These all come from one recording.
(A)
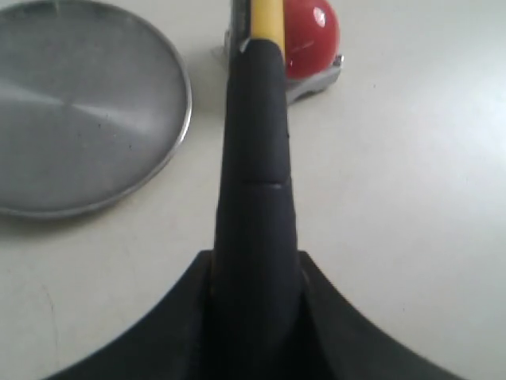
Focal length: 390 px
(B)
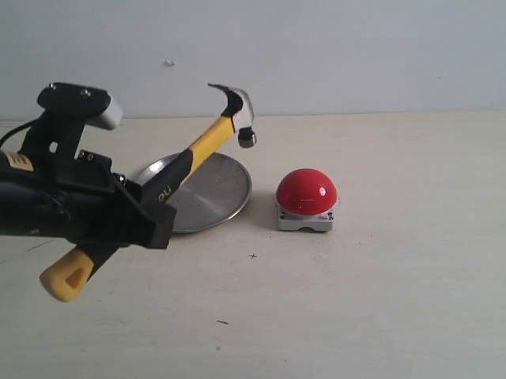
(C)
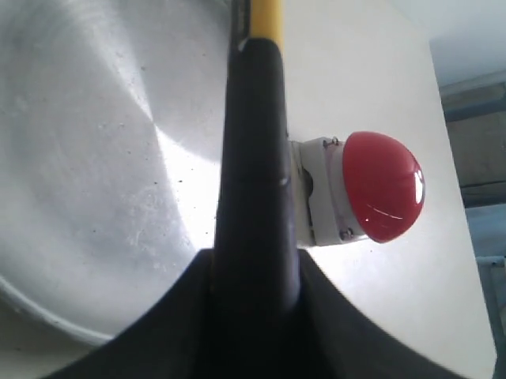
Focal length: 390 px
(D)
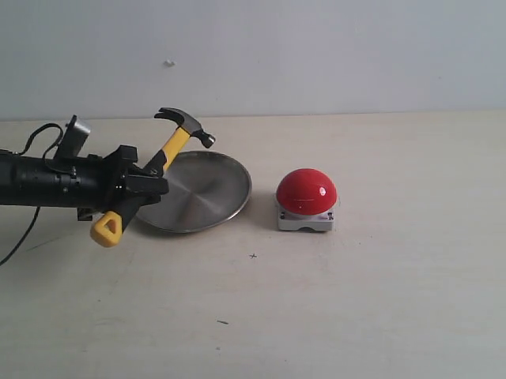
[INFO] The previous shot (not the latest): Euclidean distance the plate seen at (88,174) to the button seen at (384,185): 0.207 metres
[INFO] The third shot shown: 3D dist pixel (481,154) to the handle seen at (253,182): 3.171 metres
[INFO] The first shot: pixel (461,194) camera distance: 0.356 metres
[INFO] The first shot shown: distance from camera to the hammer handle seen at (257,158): 0.093 metres
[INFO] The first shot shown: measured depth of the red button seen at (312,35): 0.315 metres
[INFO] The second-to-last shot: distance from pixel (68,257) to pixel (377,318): 0.318 metres
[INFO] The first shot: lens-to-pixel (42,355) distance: 0.258 metres
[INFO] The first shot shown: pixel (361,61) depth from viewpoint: 0.400 metres
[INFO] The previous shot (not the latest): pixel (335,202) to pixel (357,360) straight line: 0.236 metres
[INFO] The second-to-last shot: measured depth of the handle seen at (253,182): 0.090 metres
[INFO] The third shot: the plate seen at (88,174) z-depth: 0.161 metres
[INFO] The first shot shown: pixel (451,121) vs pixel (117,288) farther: Pixel (451,121)
